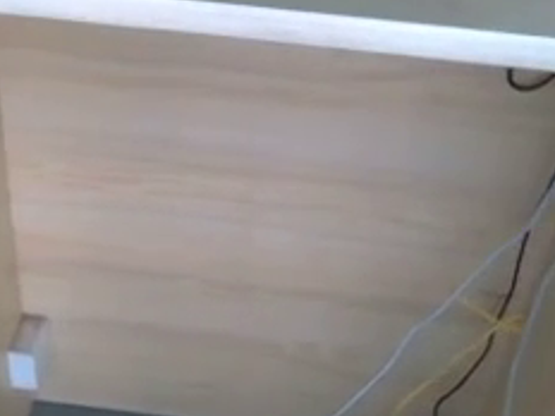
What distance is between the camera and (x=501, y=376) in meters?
1.16

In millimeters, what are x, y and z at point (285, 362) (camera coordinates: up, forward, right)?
(-240, 1223, 15)

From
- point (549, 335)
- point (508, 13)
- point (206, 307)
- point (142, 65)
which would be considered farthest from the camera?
point (206, 307)

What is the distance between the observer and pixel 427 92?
92.3cm

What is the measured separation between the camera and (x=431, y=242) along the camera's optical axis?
1.06 m

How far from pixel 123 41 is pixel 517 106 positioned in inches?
18.13

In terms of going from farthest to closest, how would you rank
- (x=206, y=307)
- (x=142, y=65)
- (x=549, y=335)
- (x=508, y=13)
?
1. (x=206, y=307)
2. (x=549, y=335)
3. (x=142, y=65)
4. (x=508, y=13)

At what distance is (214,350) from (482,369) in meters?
0.40

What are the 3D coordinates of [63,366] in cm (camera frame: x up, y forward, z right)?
(-26.2, 126.4, -34.7)

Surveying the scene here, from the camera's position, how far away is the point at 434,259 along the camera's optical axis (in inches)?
42.37

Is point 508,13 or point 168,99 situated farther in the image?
point 168,99

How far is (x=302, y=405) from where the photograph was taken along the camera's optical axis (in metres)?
1.28

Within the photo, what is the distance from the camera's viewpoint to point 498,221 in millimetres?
1030

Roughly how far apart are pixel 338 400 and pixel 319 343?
137mm

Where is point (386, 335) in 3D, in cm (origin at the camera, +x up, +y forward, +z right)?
(-19.0, 117.2, 16.1)

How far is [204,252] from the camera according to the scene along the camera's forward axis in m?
1.09

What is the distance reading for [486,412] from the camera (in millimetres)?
1196

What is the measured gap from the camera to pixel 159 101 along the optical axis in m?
0.94

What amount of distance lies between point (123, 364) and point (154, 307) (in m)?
0.15

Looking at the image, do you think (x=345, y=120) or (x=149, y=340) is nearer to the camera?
(x=345, y=120)

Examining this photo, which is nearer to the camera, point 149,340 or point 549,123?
point 549,123

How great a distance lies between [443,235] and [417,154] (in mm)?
135

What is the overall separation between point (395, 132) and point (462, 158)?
3.58 inches
